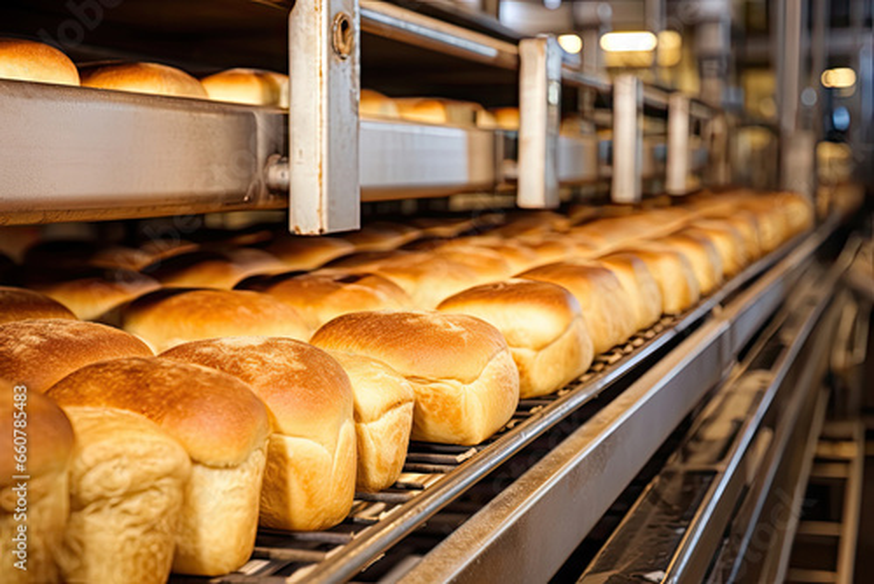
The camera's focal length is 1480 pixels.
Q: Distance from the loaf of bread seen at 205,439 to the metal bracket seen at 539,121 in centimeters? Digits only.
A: 80.6
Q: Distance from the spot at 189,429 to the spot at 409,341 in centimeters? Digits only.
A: 31.5
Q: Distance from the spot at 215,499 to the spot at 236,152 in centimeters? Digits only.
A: 28.3
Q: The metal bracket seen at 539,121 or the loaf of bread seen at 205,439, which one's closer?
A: loaf of bread
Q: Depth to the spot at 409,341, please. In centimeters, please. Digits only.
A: 126.3
